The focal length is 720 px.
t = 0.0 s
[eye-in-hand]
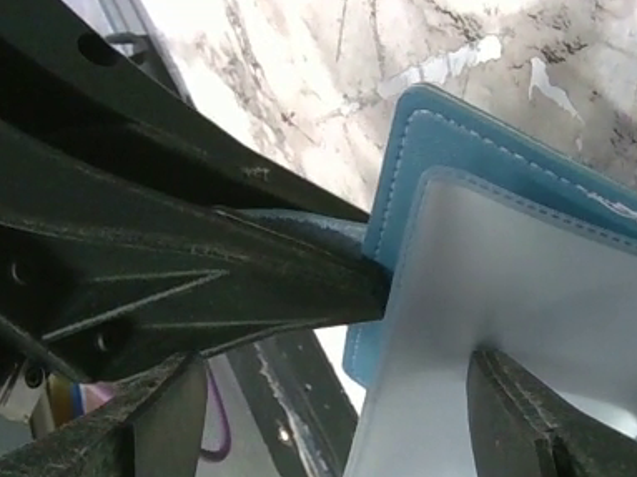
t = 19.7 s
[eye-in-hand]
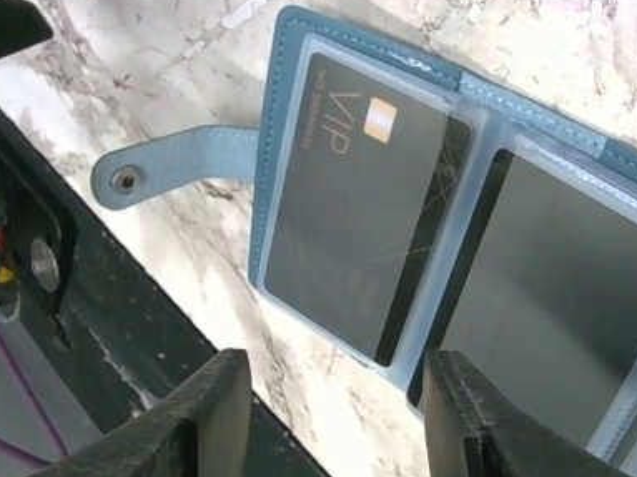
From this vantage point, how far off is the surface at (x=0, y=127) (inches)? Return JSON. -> {"answer_in": 16.8}
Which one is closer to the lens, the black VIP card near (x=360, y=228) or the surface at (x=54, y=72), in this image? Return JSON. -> {"answer": "black VIP card near (x=360, y=228)"}
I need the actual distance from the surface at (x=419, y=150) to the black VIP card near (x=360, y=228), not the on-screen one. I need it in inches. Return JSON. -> {"answer_in": 1.3}
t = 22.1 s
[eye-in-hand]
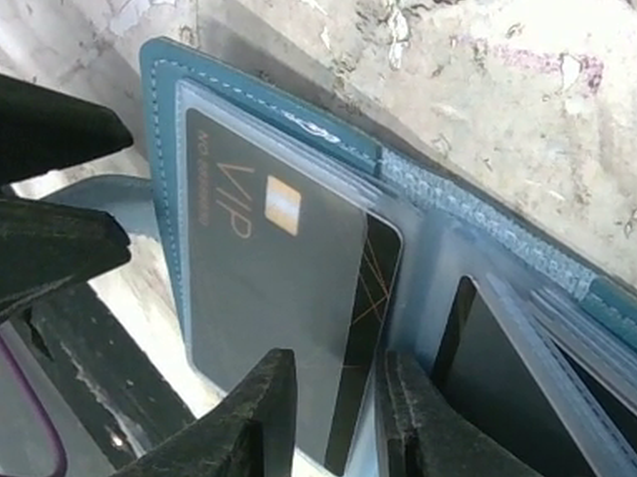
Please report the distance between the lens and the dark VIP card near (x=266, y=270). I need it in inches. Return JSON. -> {"answer_in": 6.2}
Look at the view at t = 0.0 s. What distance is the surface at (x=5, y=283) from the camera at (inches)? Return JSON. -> {"answer_in": 6.2}
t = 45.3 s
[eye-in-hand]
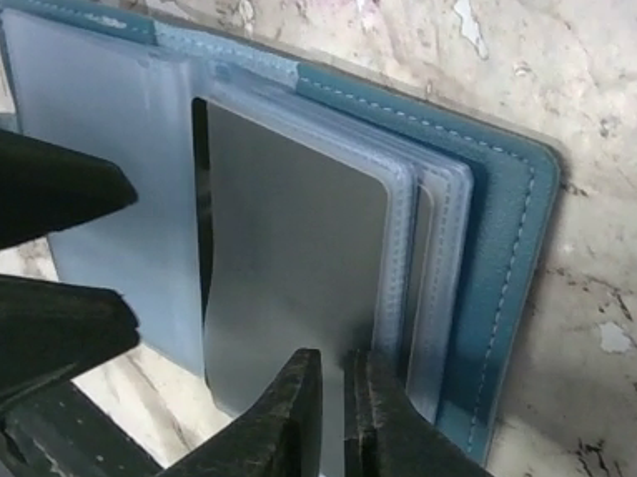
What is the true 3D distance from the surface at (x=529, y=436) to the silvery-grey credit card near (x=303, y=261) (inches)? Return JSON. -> {"answer_in": 2.3}
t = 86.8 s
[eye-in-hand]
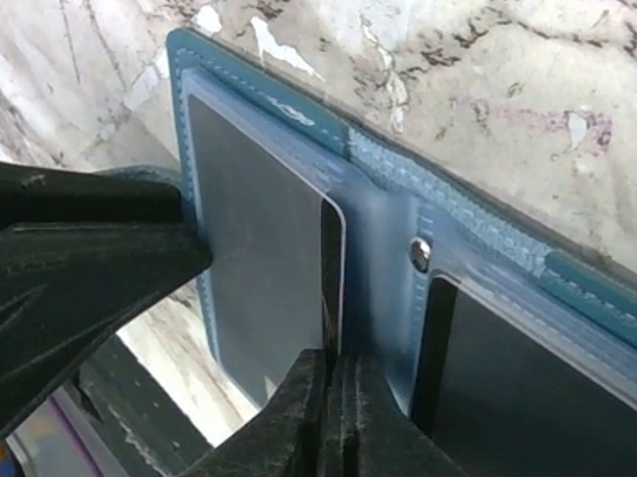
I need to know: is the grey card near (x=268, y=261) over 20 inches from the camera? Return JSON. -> {"answer": false}
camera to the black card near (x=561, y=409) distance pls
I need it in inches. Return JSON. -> {"answer_in": 4.0}
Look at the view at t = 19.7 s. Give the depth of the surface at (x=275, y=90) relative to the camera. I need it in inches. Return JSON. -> {"answer_in": 8.7}
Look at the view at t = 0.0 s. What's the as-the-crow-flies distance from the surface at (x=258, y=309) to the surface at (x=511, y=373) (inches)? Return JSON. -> {"answer_in": 2.5}
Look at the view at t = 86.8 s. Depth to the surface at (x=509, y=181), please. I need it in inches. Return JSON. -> {"answer_in": 4.1}
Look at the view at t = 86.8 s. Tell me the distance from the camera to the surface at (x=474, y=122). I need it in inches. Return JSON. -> {"answer_in": 4.2}
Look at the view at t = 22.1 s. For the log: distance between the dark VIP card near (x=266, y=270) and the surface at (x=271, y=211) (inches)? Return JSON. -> {"answer_in": 0.6}
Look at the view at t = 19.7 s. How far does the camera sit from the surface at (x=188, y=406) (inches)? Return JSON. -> {"answer_in": 4.3}
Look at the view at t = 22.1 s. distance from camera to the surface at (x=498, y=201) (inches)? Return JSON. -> {"answer_in": 4.6}
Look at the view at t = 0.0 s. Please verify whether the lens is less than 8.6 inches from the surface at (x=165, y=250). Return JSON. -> {"answer": true}
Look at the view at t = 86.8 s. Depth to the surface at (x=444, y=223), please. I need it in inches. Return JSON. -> {"answer_in": 4.5}
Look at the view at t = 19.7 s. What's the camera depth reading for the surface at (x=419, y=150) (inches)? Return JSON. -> {"answer_in": 7.7}
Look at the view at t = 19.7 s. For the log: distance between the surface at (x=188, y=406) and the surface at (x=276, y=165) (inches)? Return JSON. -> {"answer_in": 5.1}
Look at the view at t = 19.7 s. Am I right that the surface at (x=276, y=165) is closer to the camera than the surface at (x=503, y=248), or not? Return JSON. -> {"answer": false}
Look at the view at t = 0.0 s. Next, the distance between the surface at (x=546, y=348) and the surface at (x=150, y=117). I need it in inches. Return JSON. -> {"answer_in": 3.8}
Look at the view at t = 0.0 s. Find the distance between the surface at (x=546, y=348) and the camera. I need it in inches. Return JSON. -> {"answer_in": 5.5}
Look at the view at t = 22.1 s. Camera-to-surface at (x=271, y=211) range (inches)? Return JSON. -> {"answer_in": 5.8}
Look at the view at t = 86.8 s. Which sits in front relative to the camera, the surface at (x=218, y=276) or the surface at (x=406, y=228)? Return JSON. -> {"answer": "surface at (x=406, y=228)"}
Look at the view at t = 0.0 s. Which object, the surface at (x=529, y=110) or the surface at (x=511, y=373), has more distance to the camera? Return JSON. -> {"answer": "surface at (x=529, y=110)"}
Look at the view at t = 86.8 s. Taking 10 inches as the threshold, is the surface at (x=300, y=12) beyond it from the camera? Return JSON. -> {"answer": false}
